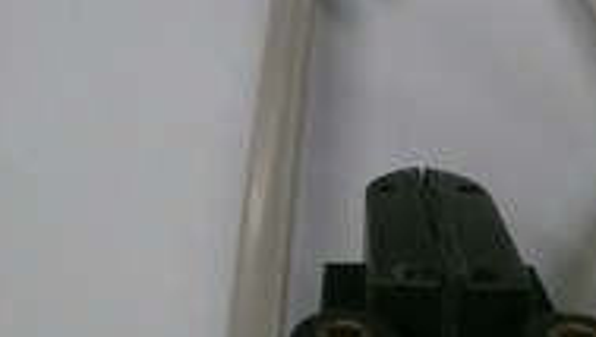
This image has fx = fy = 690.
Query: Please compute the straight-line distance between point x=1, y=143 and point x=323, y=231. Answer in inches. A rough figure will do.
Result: about 4 inches
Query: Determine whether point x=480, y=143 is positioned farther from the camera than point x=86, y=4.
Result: no
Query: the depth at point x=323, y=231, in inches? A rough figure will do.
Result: about 6 inches
